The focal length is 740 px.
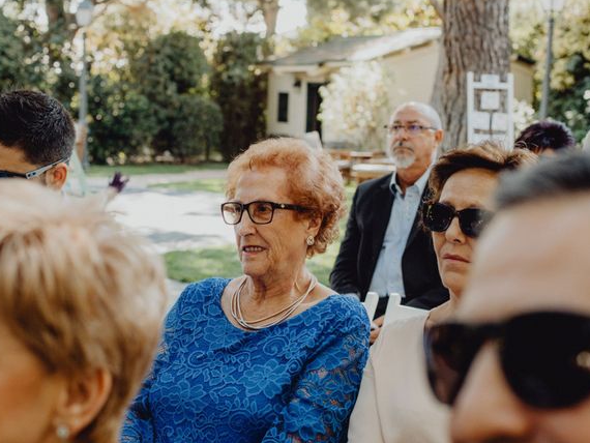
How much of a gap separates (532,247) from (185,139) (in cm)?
2604

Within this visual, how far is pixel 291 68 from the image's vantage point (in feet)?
92.1

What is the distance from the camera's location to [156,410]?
109 inches

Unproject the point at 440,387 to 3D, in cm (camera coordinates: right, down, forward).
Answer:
(21, 24, 108)

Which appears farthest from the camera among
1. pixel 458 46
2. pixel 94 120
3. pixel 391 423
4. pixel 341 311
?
pixel 94 120

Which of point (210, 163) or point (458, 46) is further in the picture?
point (210, 163)

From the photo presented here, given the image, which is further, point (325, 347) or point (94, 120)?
point (94, 120)

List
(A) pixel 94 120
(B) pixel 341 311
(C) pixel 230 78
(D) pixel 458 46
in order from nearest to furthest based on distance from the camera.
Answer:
(B) pixel 341 311 < (D) pixel 458 46 < (A) pixel 94 120 < (C) pixel 230 78

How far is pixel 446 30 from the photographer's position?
847 cm

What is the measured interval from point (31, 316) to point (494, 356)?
0.83m

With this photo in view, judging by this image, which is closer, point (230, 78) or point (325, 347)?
point (325, 347)

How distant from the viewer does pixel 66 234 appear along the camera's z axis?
1363mm

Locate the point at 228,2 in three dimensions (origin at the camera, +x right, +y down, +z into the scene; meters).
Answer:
(-3.26, -10.67, 36.30)

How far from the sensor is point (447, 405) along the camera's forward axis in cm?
107

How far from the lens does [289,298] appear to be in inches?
119

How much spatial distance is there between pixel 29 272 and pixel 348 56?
85.6ft

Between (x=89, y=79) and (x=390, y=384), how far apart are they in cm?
2309

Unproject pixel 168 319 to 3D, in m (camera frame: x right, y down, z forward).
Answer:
(-0.53, 0.41, 3.08)

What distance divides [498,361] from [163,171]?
22.9 metres

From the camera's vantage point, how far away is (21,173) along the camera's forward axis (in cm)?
327

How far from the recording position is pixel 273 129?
99.6 feet

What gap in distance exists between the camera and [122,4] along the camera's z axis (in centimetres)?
2790

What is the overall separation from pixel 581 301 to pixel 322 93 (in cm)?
2282
